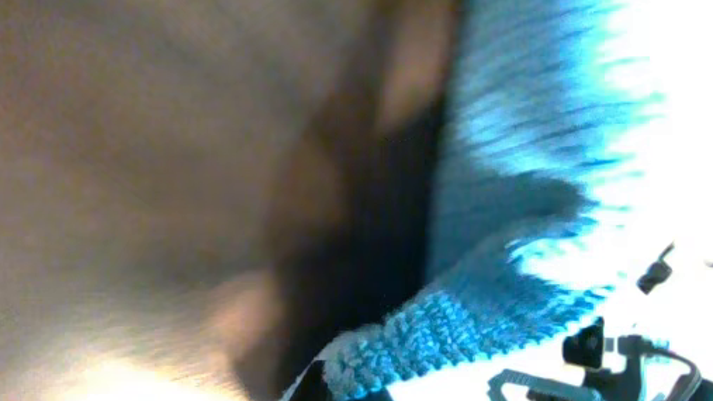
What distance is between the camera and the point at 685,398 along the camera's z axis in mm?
331

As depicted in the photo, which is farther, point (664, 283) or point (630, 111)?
point (664, 283)

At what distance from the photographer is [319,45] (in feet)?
0.240

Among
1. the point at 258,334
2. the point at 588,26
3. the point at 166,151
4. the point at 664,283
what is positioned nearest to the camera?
the point at 166,151

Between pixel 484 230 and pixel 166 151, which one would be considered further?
pixel 484 230

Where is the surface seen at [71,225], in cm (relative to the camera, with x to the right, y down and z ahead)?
(-4.0, 0.4, 6.1)

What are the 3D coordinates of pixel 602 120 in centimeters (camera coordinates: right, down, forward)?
(5.1, -1.7, 9.7)

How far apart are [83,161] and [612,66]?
96 mm

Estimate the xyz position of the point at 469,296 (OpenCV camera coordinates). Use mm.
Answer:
(25, 22, 103)

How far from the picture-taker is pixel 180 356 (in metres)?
0.096

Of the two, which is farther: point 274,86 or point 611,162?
point 611,162

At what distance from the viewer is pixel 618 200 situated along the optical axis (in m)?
0.102

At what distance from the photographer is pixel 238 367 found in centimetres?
11.5

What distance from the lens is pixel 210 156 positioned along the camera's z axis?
0.071m

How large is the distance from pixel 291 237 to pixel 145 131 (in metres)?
0.043

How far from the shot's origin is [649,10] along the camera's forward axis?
0.089 metres

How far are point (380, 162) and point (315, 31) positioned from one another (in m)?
0.039

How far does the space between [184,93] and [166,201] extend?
0.059ft

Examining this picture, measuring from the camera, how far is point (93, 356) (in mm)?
78

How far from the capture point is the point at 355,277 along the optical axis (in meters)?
0.129

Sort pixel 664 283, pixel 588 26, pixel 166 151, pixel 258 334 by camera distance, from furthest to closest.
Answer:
pixel 664 283
pixel 258 334
pixel 588 26
pixel 166 151
